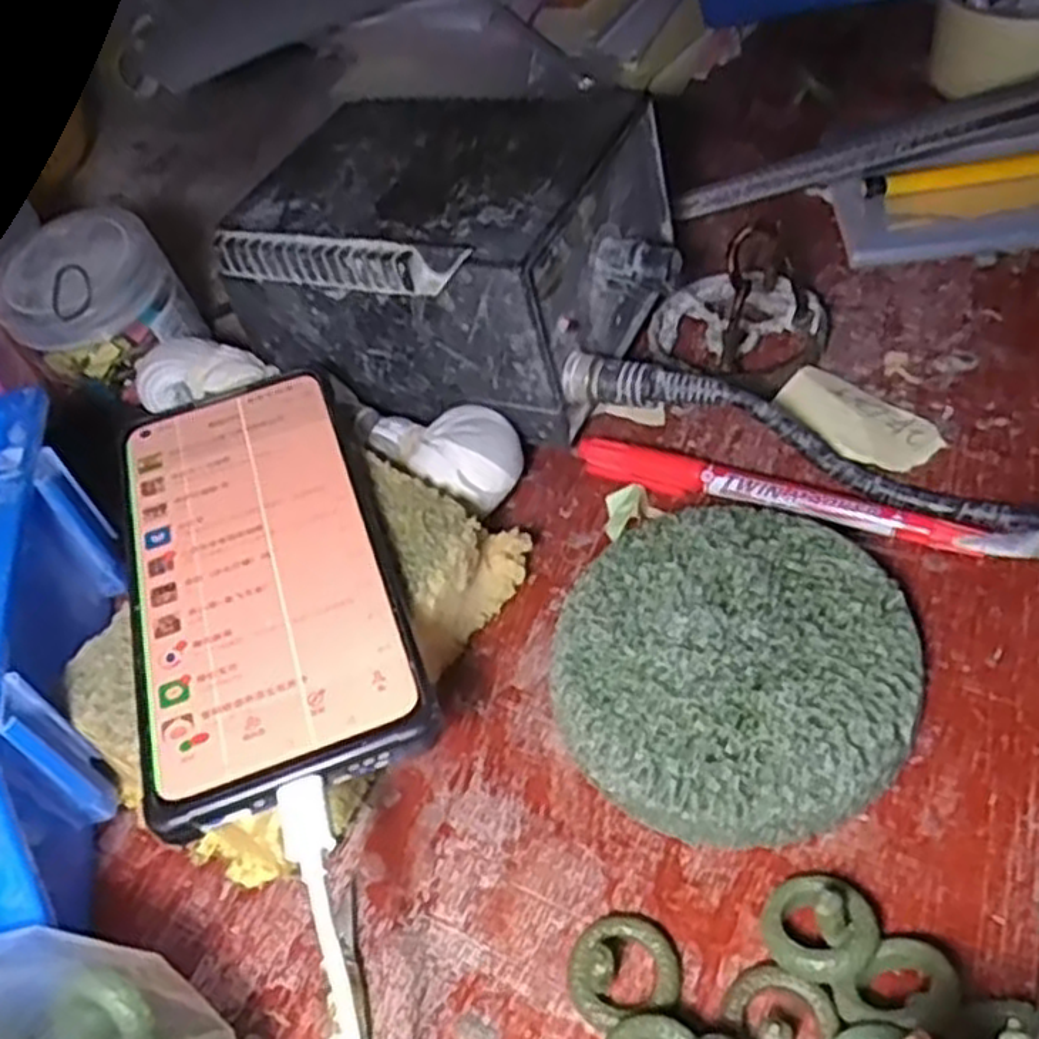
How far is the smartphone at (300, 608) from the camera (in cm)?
28.4
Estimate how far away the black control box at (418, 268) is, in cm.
37.1
